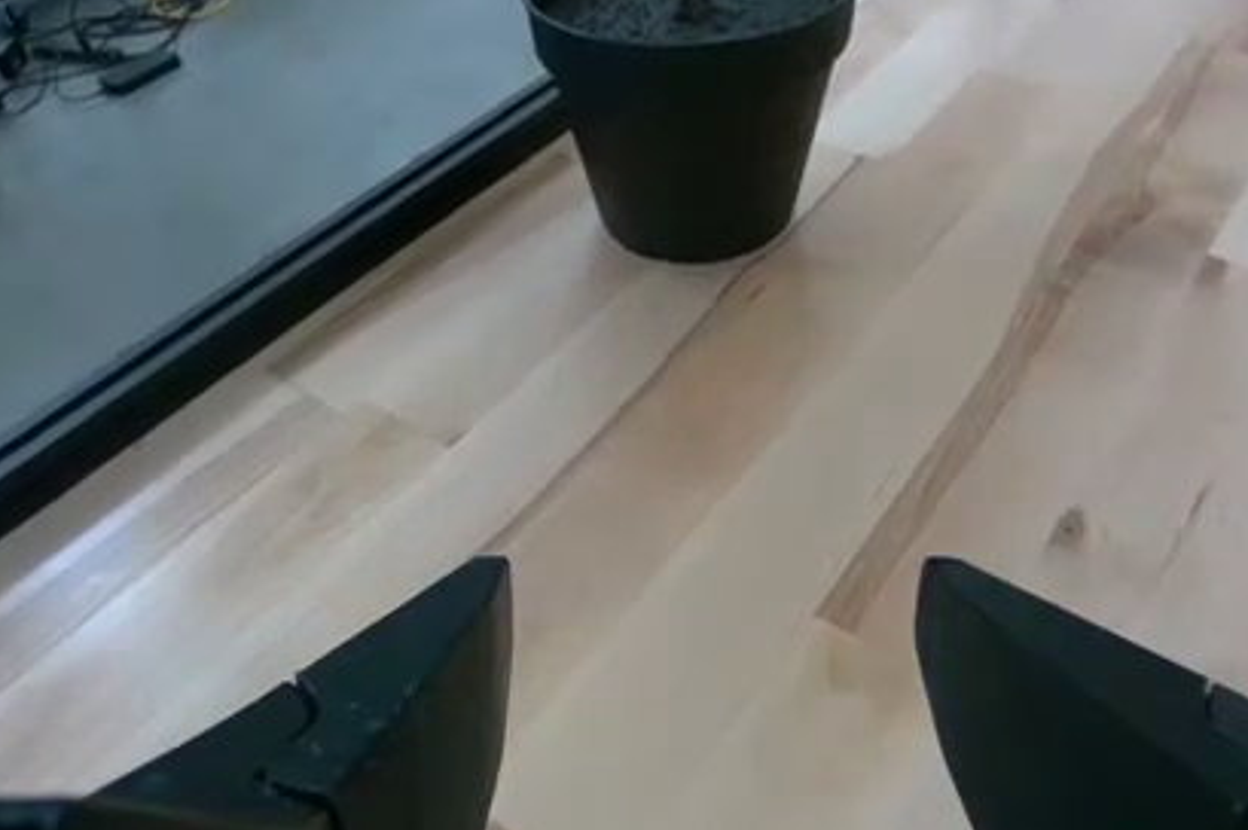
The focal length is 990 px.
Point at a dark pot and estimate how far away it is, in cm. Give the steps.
Location: (691, 80)
Opposite edges: (559, 86), (825, 86)
Size in pixels = 825 - 559 = 266 px
Physical size ≈ 9.3 cm
Depth = focal length × physical size / size in pixels = 990 × 9.3 / 266 = 34.6 cm
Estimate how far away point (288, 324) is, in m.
0.381
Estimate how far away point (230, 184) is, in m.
2.116
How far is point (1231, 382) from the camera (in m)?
0.327
